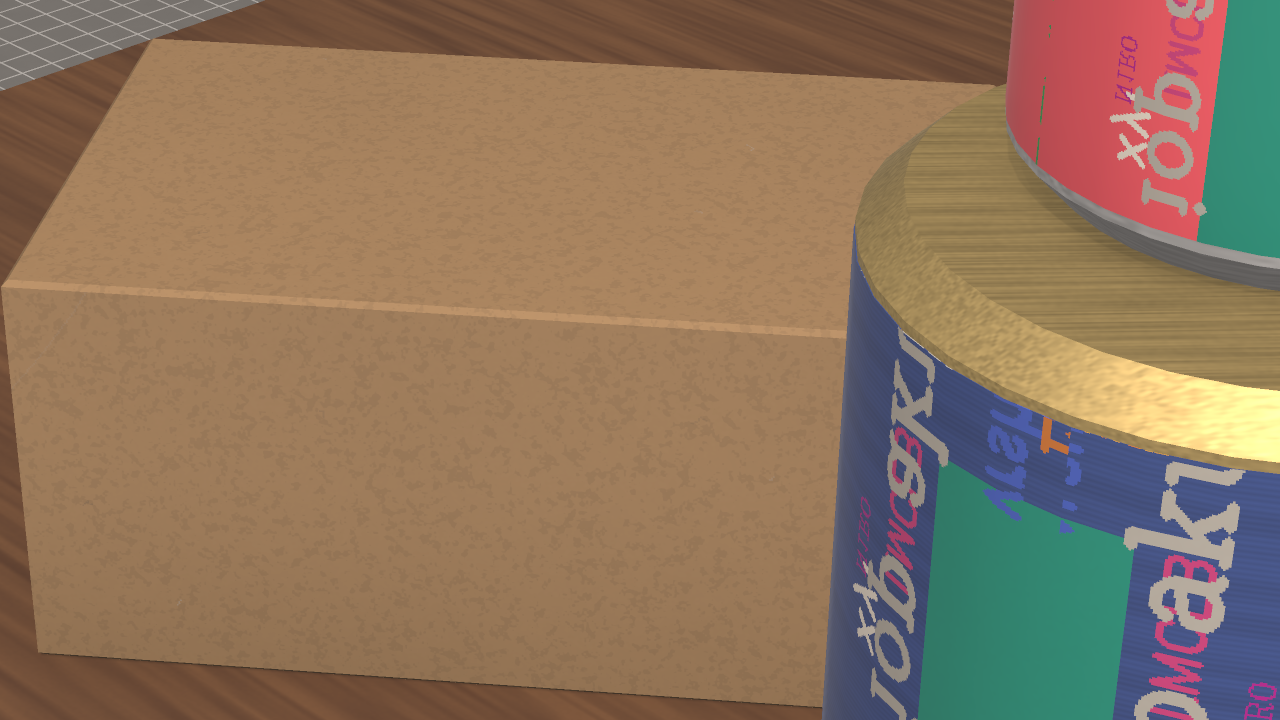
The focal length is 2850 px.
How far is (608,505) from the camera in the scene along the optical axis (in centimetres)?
41.0

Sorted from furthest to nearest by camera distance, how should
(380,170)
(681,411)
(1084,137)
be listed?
(380,170)
(681,411)
(1084,137)

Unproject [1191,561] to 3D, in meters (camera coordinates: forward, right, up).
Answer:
(0.223, 0.043, -0.016)

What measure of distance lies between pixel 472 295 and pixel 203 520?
0.180ft

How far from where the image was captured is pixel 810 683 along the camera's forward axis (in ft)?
1.384

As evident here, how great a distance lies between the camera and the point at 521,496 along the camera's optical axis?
0.410 metres

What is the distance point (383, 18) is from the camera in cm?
65.0

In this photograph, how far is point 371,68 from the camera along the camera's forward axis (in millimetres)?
467

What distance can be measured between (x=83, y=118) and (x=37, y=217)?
1.83 inches

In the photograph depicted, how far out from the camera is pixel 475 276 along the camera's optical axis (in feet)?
1.327

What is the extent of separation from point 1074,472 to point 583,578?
19.7 cm

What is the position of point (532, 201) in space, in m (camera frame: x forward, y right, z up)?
(0.426, -0.016, 0.024)

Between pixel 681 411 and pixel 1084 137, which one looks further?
pixel 681 411

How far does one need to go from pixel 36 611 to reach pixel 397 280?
0.079 meters

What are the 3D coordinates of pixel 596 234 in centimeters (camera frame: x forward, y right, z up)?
(41.7, -0.6, 1.8)

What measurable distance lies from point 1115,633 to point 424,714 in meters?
0.207

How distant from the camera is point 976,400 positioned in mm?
230

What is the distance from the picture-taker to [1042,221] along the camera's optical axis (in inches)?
9.58

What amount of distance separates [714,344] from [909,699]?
0.150 m

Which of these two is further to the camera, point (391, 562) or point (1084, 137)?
point (391, 562)

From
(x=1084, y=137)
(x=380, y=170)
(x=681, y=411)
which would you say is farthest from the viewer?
(x=380, y=170)

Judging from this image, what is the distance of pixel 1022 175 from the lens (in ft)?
0.824
